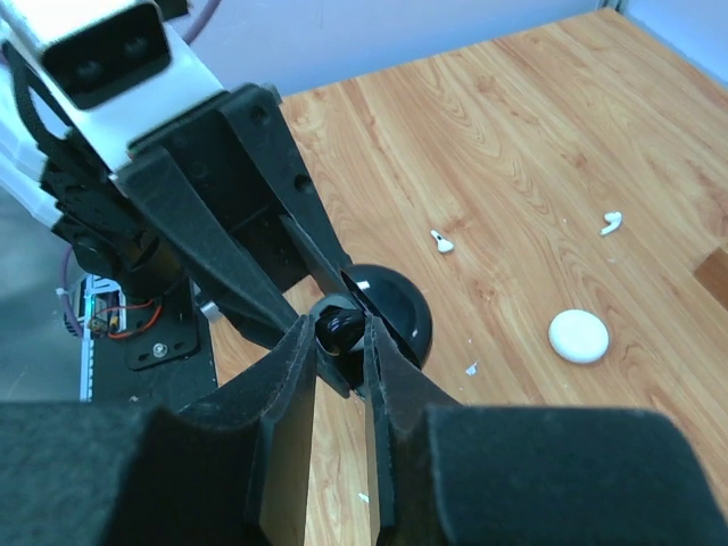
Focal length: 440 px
I want to know how far point 604,102 is from the camera. Answer in mm. No need to be exact. -> I'd say 586 mm.
Is point 94,333 set back farther from the camera than point 345,406? -> Yes.
If you stretched a string from point 94,333 straight to point 345,406, how long would it be? Answer in mm. No need to be exact. -> Around 274 mm, point to point.
Tell me the distance from the viewpoint to point 129,270. Answer in mm. No need to be exact. -> It's about 401 mm away.
What's the camera depth reading for point 56,247? Answer in mm. No need to be exact. -> Around 529 mm.
